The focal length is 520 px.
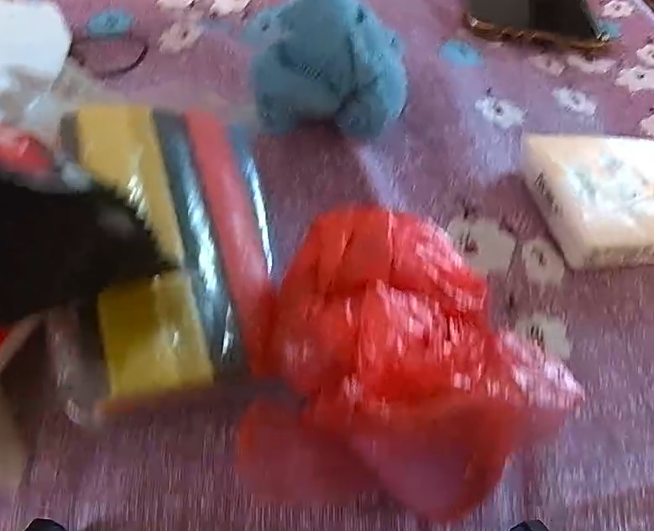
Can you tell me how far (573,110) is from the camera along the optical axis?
0.684ft

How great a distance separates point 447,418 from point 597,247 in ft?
0.263

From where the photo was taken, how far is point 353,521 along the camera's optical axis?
4.20 inches

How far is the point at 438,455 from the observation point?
0.098 m

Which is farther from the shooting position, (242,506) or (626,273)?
(626,273)

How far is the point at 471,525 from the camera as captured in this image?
0.107 m

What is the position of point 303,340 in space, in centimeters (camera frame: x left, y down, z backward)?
(0.5, 1.5, -10.2)

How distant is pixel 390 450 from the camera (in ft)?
0.317

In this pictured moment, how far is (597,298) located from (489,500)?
76 millimetres

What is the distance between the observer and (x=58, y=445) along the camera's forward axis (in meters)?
0.113

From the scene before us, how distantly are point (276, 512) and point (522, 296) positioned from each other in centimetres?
9.3

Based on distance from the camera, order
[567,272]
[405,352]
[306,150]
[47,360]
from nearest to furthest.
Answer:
[405,352] → [47,360] → [567,272] → [306,150]

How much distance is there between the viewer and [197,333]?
0.105 metres

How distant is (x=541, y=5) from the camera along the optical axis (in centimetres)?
24.1

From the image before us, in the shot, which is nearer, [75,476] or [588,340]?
[75,476]

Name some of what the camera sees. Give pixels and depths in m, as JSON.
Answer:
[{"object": "red bag", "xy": [379, 349], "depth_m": 0.097}]

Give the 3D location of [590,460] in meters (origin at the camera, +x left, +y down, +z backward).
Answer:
(-0.072, 0.048, -0.118)

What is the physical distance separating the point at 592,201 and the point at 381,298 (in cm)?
8.9
